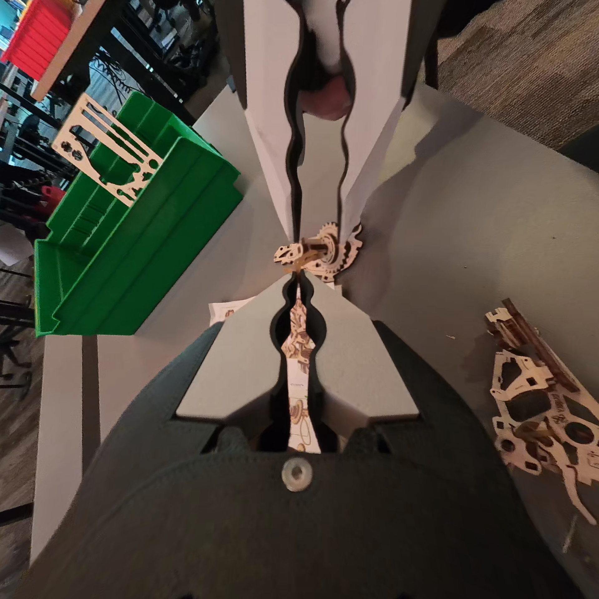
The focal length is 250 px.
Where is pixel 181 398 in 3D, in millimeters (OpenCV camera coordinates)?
(-32, 27, 68)

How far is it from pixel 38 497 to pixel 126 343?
27.7 cm

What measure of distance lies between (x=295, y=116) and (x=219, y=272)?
224 mm

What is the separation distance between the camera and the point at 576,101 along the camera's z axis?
2.483 feet

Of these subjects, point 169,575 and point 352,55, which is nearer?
point 169,575

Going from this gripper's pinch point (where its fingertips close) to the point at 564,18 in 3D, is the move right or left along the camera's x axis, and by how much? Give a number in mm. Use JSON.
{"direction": "right", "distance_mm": 878}

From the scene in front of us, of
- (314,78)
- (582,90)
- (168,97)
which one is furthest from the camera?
(168,97)

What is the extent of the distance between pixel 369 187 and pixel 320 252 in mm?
46

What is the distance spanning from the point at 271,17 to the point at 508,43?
1.370 metres

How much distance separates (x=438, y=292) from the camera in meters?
0.189

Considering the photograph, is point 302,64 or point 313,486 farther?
point 302,64

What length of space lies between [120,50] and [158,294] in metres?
1.424

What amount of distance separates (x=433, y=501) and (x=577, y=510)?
0.163 metres

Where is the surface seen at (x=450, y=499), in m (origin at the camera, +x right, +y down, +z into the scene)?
(0.028, 0.036, 0.046)

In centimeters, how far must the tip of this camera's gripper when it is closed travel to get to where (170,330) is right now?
25.6

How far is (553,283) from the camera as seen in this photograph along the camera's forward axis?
0.518ft

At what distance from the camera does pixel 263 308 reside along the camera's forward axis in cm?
10.2

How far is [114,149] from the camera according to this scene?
1.188ft

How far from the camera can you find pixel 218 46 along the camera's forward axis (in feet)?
6.794

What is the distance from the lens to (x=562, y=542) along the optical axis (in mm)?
130

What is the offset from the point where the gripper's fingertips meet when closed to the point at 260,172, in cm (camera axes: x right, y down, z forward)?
(-5.1, -15.0, 17.6)

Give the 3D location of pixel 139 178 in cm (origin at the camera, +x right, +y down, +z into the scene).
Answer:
(-23.9, -18.1, 37.7)

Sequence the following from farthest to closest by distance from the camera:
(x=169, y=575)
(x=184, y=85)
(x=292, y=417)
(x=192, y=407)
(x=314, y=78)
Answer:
(x=184, y=85) > (x=292, y=417) > (x=314, y=78) > (x=192, y=407) > (x=169, y=575)

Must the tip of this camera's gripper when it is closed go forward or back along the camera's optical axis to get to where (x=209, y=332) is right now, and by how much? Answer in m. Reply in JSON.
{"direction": "back", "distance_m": 0.062}

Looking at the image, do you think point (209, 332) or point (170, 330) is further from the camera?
point (170, 330)

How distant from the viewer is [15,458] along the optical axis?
1938 mm

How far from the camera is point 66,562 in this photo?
0.134 feet
